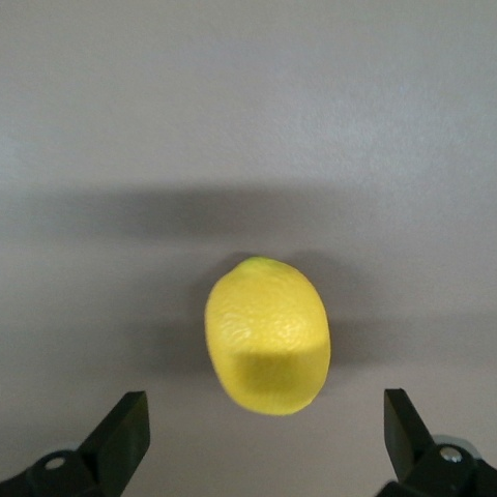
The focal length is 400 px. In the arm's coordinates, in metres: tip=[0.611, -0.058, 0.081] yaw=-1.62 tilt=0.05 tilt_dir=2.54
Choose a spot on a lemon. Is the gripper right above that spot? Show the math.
Lemon: pixel (266, 320)
Going straight down, the gripper lands at: (273, 358)
Gap right in the picture ≈ -0.004 m
Gap up in the picture ≈ 0.019 m
Picture right, in the arm's axes = (cos(yaw), sin(yaw)) = (cos(-1.62), sin(-1.62)) = (-0.049, -0.999)
Picture up, in the arm's axes = (-sin(yaw), cos(yaw)) = (0.999, -0.049)
Move = gap right × picture right + gap up × picture up = -0.004 × (-0.049, -0.999) + 0.019 × (0.999, -0.049) = (0.019, 0.003) m
Target = tip + move = (0.611, -0.058) + (0.019, 0.003) = (0.630, -0.055) m
Length of the move = √(0.019² + 0.003²) = 0.019 m
Lined up (within 0.02 m)? 0.019 < 0.02, so yes
